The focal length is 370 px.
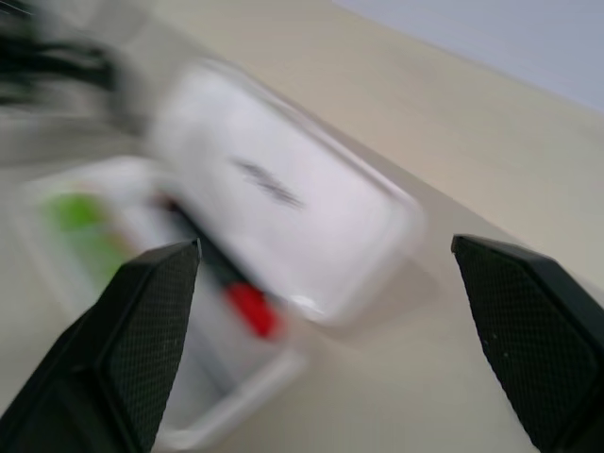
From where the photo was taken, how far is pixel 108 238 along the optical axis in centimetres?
27.9

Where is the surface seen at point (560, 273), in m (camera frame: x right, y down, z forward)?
(0.051, 0.009, 0.071)

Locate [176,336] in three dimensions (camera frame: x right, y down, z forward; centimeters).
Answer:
(-2.6, 2.5, 8.2)

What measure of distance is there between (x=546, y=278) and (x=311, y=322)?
0.659 ft

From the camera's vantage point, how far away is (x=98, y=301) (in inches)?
2.56

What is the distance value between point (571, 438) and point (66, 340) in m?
0.083

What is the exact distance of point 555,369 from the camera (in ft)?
0.206

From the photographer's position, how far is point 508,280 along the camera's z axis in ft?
0.250

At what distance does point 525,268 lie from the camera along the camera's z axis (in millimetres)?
72

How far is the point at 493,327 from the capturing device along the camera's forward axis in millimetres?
81

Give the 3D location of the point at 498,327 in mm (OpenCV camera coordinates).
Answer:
(43, 22, 79)

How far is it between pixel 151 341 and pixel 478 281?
0.074 metres

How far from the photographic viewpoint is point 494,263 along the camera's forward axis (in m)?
0.082

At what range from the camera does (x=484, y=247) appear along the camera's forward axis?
86mm

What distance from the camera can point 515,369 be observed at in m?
0.073
